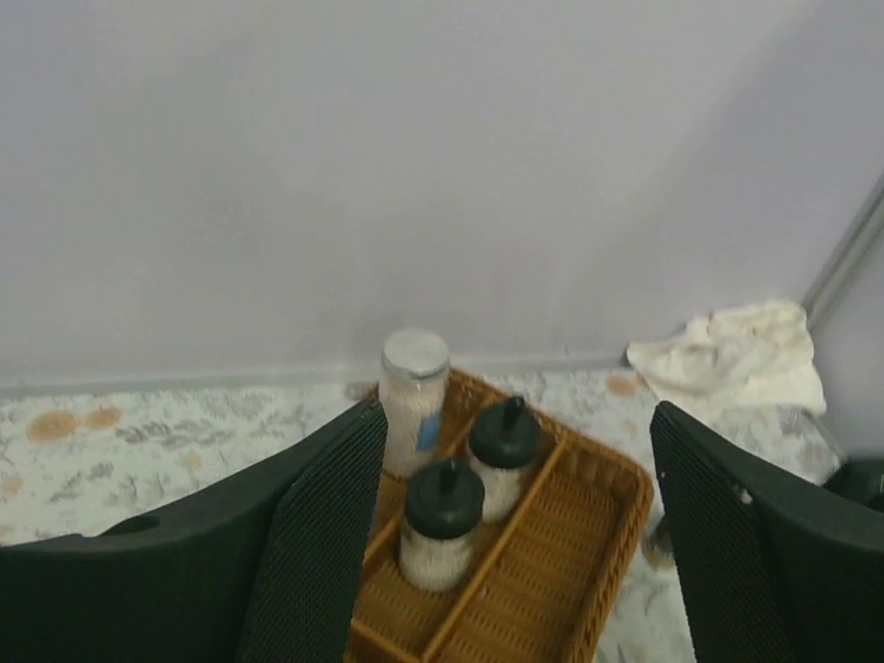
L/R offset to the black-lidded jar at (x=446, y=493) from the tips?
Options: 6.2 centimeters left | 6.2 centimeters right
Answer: 6.2 centimeters left
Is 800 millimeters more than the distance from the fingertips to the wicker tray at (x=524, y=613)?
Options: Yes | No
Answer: Yes
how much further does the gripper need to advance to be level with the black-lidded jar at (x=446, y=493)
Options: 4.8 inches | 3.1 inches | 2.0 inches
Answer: 4.8 inches
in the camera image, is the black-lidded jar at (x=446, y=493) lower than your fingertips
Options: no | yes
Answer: yes
